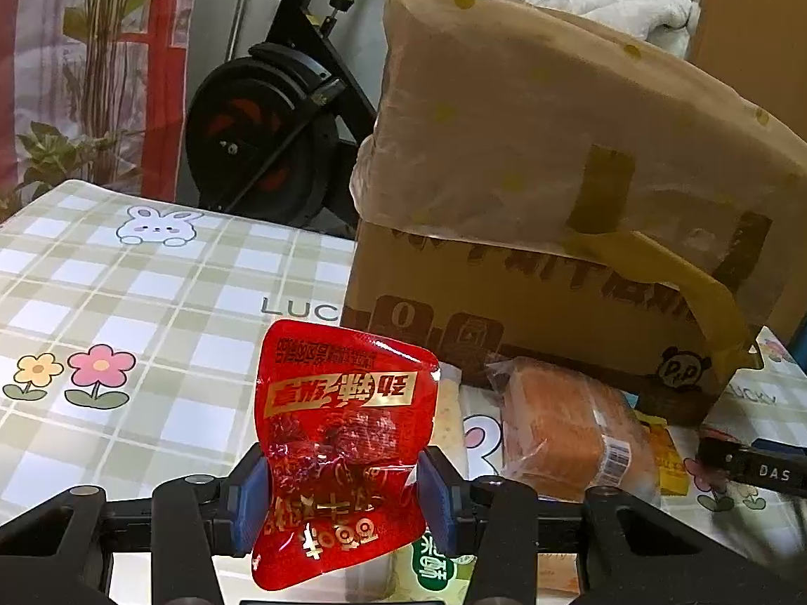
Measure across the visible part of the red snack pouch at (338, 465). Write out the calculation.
True span ≈ 7.2 cm
Endpoints: (328, 572), (352, 329)
Span in the image = √((352 - 328)² + (572 - 329)²) = 244 px
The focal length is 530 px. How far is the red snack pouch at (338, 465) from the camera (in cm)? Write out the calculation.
Distance = focal length × true span / span in the image = 530 × 7.2 / 244 = 15.6 cm
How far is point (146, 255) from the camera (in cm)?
39.9
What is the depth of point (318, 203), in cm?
132.2
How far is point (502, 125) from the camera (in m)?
0.24
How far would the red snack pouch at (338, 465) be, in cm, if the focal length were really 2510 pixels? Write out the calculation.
Distance = focal length × true span / span in the image = 2510 × 7.2 / 244 = 74.1 cm
